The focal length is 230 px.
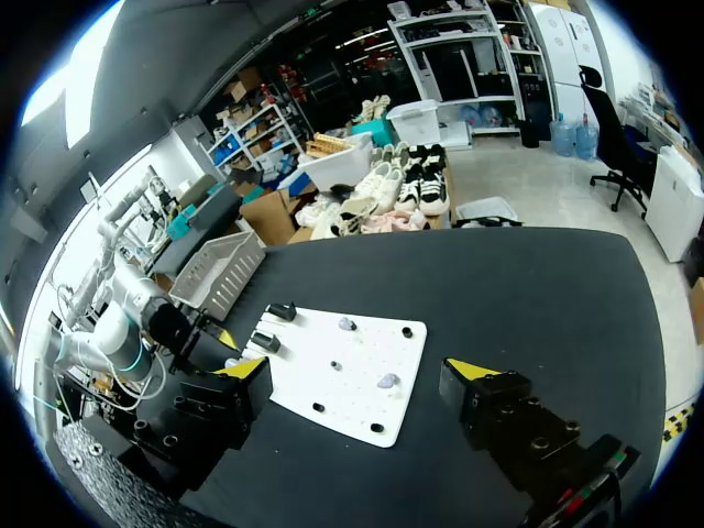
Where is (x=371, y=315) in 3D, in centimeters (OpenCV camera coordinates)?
(2.1, 5.6, 32.9)

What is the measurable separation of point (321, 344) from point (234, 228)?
1.495 metres

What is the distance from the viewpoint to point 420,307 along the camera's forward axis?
0.997 ft

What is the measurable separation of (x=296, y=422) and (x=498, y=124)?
3153mm

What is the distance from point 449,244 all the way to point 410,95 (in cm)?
329.1

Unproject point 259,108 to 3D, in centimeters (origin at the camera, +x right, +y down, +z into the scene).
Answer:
(-152.6, -262.3, 268.5)

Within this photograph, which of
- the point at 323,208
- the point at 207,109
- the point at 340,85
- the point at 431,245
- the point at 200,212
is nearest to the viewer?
the point at 431,245

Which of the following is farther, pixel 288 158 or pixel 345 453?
pixel 288 158

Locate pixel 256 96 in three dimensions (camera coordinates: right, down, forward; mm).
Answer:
(-1534, -2764, 2516)

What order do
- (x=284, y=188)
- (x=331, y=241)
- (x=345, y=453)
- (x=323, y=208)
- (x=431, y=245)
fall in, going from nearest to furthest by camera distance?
(x=345, y=453)
(x=431, y=245)
(x=331, y=241)
(x=323, y=208)
(x=284, y=188)

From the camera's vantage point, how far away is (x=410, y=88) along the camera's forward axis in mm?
2367

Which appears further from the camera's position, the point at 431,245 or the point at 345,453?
the point at 431,245

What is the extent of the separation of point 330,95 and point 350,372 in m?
3.945

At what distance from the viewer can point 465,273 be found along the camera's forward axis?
0.307 metres

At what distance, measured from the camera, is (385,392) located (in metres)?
0.239

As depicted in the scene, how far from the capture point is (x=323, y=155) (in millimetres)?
1252

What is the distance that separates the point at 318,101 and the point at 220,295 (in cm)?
382.2

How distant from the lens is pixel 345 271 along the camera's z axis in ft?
1.362

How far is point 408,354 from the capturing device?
0.848 feet

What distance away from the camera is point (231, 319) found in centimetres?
46.8

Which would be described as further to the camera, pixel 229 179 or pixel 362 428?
pixel 229 179

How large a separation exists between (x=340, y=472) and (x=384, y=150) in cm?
132.4

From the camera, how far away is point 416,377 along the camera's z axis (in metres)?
0.242
